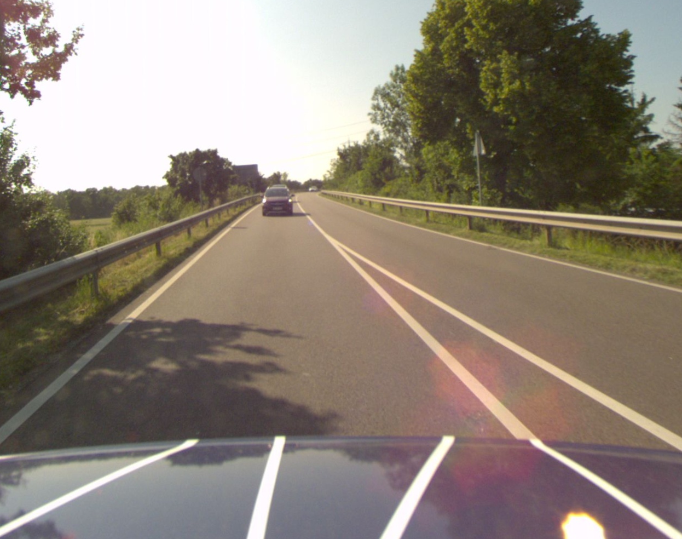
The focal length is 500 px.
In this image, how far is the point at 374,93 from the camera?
3422cm

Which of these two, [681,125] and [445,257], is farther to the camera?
[681,125]

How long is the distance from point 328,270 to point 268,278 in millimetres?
1369

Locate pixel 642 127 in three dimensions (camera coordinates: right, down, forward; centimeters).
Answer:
(2236, -1077, 3897)

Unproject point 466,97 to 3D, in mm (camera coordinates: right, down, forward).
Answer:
(4418, -6130, 17579)

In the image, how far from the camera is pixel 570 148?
52.4 ft

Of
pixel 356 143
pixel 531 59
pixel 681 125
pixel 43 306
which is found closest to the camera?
pixel 43 306

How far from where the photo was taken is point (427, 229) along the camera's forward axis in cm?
1731

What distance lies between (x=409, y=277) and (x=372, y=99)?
92.1 feet

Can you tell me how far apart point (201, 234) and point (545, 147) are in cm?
1193

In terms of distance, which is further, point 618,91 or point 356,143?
point 356,143

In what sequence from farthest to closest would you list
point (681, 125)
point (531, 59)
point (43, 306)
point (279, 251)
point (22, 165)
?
point (681, 125)
point (531, 59)
point (279, 251)
point (22, 165)
point (43, 306)

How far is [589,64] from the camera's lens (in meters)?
15.6

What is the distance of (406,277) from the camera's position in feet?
29.6

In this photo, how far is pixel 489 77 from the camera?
15591mm

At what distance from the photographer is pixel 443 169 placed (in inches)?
1054

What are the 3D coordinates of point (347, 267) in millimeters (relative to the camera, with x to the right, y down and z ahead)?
(95, -79, 10112)

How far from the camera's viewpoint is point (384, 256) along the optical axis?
1158 centimetres

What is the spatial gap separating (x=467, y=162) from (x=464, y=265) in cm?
1306

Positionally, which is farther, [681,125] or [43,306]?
[681,125]

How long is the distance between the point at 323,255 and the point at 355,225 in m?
7.57

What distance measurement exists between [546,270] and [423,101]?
1129cm

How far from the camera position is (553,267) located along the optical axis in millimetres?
9884
